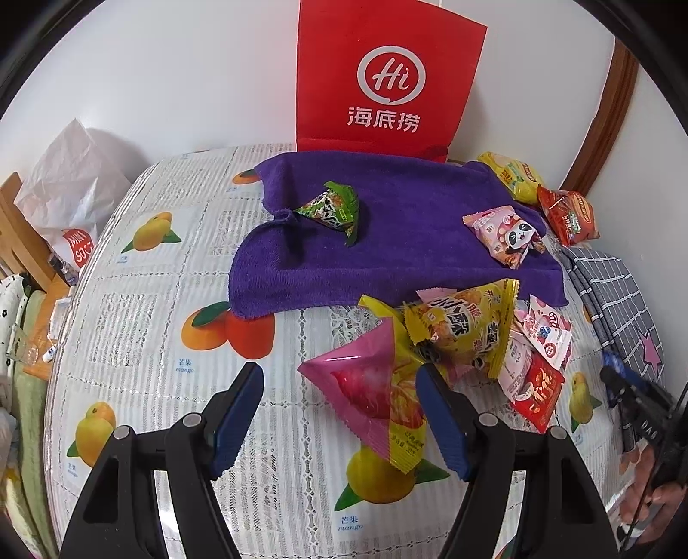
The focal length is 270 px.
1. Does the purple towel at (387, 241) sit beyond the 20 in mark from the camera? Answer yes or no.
No
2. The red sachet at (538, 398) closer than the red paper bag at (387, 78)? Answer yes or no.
Yes
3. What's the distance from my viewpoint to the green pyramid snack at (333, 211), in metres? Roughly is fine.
0.24
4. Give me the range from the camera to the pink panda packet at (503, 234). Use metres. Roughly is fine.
0.26
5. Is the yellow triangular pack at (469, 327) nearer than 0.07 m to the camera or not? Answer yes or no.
No
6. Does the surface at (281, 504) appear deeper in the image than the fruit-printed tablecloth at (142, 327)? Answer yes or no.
No
